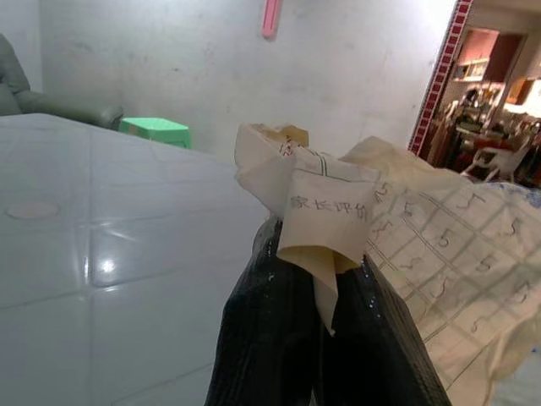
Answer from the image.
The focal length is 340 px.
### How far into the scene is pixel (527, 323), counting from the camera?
9.9 centimetres.

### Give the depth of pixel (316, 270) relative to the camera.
6.4 centimetres.

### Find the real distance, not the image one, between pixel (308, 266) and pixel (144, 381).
18.6 centimetres.

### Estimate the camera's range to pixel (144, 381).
20.2 centimetres.

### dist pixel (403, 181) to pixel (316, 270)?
6.8 centimetres.

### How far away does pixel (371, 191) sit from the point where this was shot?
7.4 centimetres.

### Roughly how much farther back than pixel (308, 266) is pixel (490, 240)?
4.6 centimetres.

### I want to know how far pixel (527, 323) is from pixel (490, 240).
2.5 centimetres.

